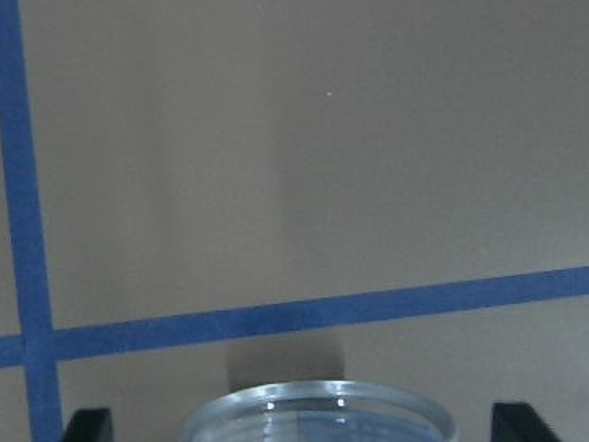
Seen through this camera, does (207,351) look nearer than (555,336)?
Yes

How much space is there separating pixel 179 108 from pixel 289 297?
0.234ft

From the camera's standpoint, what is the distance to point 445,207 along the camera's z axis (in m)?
0.25

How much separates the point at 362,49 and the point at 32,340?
5.61 inches

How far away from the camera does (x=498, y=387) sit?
0.26 metres

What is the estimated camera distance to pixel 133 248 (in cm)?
23.1

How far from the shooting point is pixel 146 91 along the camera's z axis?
22.9 cm

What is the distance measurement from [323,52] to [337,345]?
9.7 cm

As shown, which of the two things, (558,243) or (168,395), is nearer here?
(168,395)

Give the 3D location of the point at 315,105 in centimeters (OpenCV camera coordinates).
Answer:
(0.7, -3.8, 24.0)

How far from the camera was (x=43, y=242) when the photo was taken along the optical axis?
8.88 inches

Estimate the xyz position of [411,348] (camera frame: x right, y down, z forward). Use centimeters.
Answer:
(3.9, 4.3, 25.1)

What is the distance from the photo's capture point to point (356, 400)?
0.806 feet

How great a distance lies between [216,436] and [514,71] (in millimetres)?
157

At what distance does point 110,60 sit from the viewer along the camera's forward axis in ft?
0.74

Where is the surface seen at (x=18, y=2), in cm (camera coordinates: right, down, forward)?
(-8.7, -6.9, 21.9)

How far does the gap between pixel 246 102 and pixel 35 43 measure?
70 mm

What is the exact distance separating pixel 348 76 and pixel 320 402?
0.353ft

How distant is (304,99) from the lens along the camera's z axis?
0.24m

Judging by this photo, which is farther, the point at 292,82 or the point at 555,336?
the point at 555,336

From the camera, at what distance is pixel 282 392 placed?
242mm
